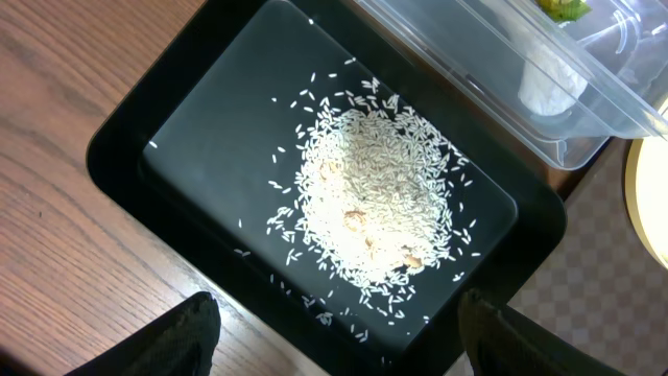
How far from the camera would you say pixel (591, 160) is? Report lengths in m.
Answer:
0.256 m
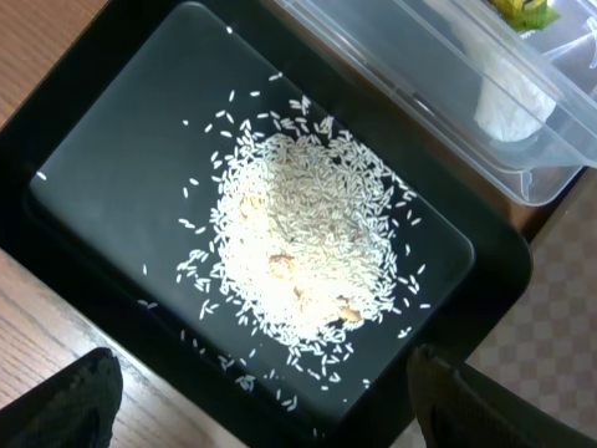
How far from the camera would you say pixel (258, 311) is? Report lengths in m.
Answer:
0.253 m
